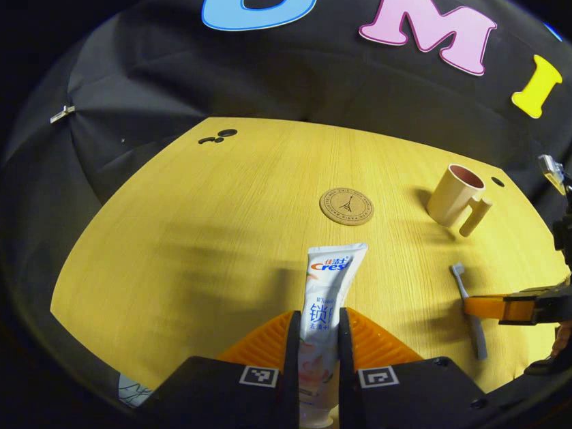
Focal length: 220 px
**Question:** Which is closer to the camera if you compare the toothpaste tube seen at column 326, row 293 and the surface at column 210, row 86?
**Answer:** toothpaste tube seen at column 326, row 293

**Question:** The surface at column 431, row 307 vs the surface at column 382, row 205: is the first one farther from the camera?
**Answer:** no

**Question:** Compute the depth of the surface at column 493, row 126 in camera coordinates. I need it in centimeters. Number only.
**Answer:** 37.8

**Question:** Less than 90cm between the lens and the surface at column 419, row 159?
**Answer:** yes

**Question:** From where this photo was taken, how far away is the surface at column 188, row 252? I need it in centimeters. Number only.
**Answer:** 27.1

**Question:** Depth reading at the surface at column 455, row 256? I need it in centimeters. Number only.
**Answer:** 26.5

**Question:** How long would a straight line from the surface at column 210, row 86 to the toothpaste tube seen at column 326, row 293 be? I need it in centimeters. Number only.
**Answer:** 66.1

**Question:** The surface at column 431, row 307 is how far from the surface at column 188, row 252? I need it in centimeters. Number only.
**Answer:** 32.9

